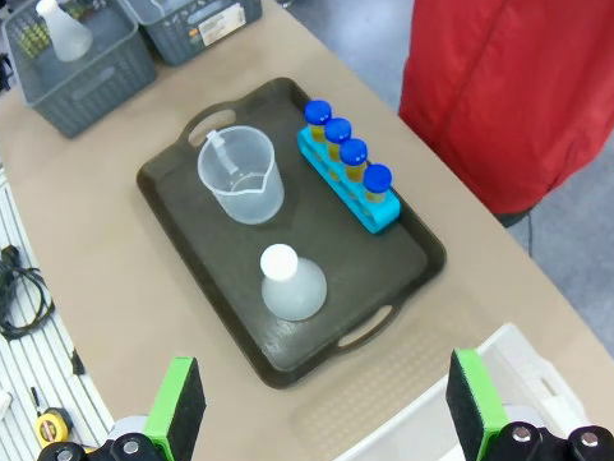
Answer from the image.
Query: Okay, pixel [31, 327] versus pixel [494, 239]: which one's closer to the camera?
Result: Pixel [494, 239]
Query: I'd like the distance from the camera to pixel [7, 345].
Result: 76.2 centimetres
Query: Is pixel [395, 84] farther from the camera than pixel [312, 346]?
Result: Yes
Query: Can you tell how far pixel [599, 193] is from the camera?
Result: 153.0 centimetres
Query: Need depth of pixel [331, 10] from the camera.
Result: 197.6 centimetres
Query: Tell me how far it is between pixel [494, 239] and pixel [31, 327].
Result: 81.4 centimetres
